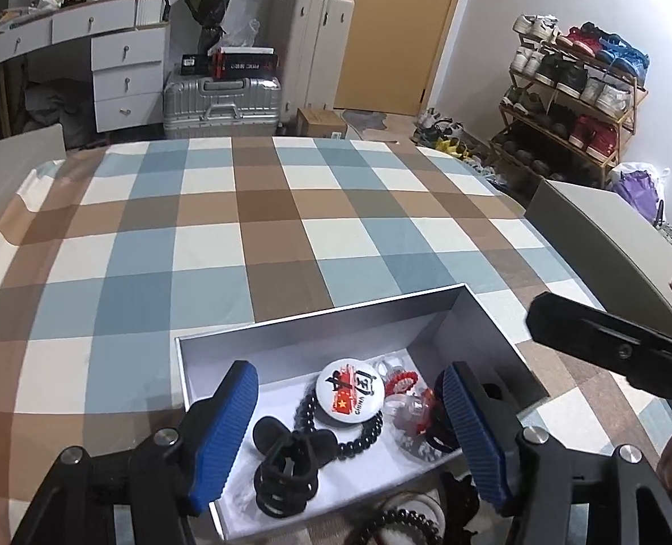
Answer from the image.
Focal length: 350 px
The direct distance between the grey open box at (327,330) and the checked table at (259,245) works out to 14.6 centimetres.
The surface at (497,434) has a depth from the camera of 7.0 centimetres.
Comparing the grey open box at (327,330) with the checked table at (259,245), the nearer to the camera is the grey open box.
